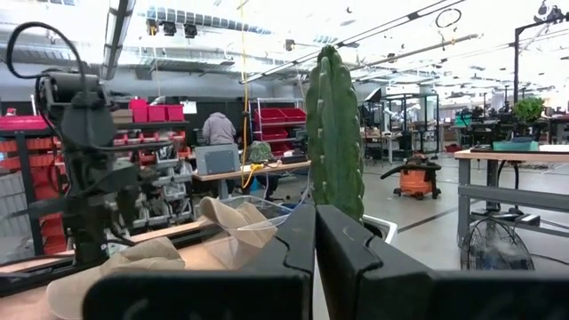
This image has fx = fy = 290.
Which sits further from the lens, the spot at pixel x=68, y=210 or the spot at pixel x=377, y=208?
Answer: The spot at pixel x=377, y=208.
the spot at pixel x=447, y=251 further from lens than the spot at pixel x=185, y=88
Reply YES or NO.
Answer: NO.
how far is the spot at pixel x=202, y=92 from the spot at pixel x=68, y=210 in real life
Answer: 5.01 m.
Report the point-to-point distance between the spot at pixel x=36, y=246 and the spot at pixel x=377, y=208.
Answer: 3.46 m.
